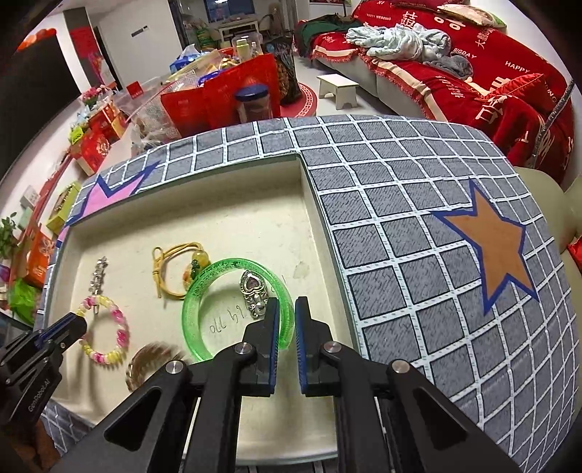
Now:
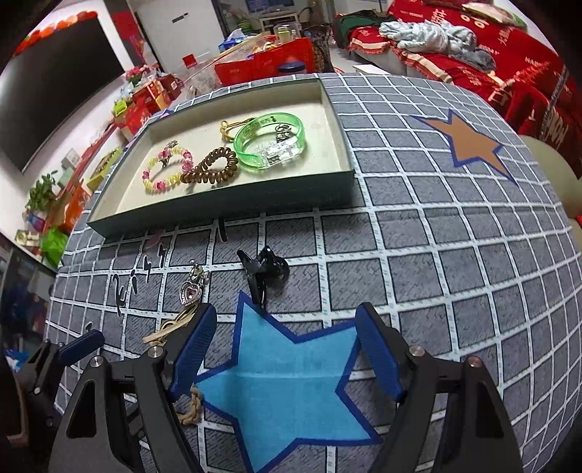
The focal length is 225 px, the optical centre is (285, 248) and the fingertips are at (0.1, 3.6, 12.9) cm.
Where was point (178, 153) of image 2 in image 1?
[106, 306]
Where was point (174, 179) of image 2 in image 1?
[112, 357]
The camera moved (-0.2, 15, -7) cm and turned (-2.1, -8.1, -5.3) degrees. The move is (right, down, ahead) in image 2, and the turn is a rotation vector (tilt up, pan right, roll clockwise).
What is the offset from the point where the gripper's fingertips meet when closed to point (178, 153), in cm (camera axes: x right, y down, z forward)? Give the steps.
Match in image 1: (106, 306)
Lens distortion: too large to triangulate
Depth by eye ≈ 23.8 cm
Right of the camera ≈ -13.3 cm
Down from the camera ≈ -11.9 cm
From the fingertips = (right, down, depth) − fingertips = (-13.3, -11.9, 23.8) − (0.1, 3.6, 12.9) = (-13.4, -15.5, 10.9) cm
If I closed now, would that point be between the fingertips? no
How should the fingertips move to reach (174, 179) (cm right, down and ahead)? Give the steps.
Match in image 1: (112, 357)
Lens distortion: too large to triangulate
Depth by eye ≈ 22.1 cm
Right of the camera ≈ -12.4 cm
Down from the camera ≈ -7.8 cm
From the fingertips = (right, down, depth) − fingertips = (-12.4, -7.8, 22.1) − (0.1, 3.6, 12.9) = (-12.5, -11.4, 9.2) cm
If I closed now, would that point be between the fingertips? no
